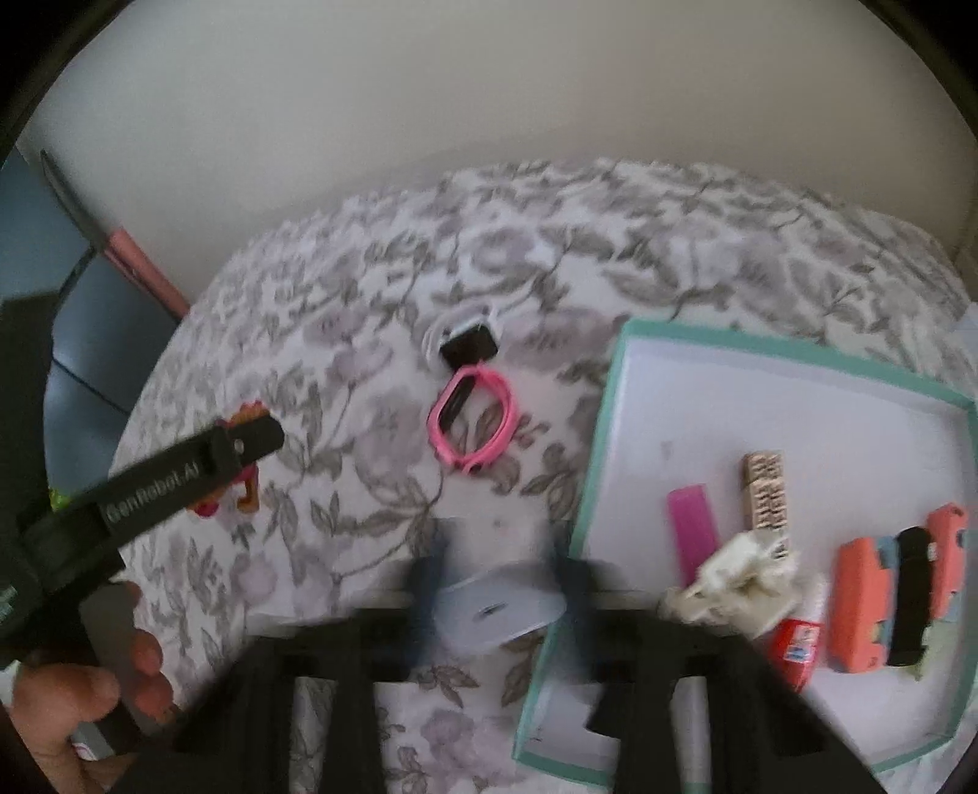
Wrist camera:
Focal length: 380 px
To slide the pink watch @ (x=470, y=376) horizontally in the image until it touches the pink bar @ (x=691, y=513), which way does the pink watch @ (x=470, y=376) move, left or right?
[A] right
[B] left
-> A
Scanning the photo from top to bottom, do you reach the pink watch @ (x=470, y=376) after the pink bar @ (x=691, y=513)?
[A] no
[B] yes
-> A
For someone standing behind the camera and facing the same way, is the pink bar @ (x=691, y=513) to their left or right of the pink watch @ (x=470, y=376)?
[A] right
[B] left
-> A
To make the pink watch @ (x=470, y=376) as far from the camera as the pink bar @ (x=691, y=513), which way would the pink watch @ (x=470, y=376) need to move, away from the camera or toward the camera?
[A] toward the camera
[B] away from the camera
-> A
